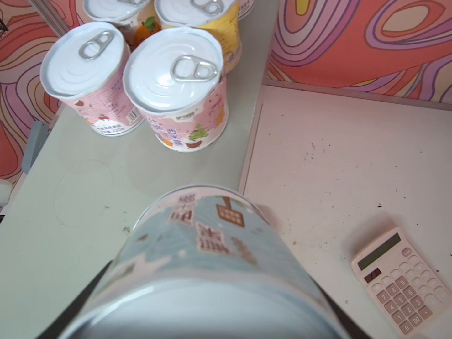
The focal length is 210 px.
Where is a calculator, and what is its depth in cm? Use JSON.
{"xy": [405, 288], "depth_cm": 38.5}
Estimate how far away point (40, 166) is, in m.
0.218
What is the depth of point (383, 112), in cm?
53.1
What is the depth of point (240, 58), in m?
0.221
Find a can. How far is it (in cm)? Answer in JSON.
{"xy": [83, 64], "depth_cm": 17.4}
